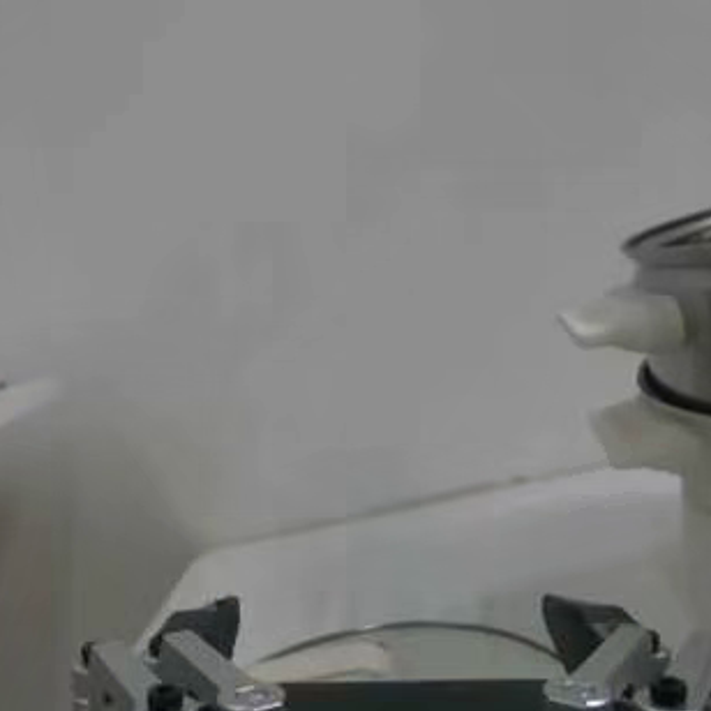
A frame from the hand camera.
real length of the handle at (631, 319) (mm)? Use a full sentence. Measured along its longest side, the handle at (631, 319) is about 57 mm.
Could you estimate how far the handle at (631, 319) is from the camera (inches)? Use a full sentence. The handle at (631, 319) lies at roughly 13.3 in from the camera.
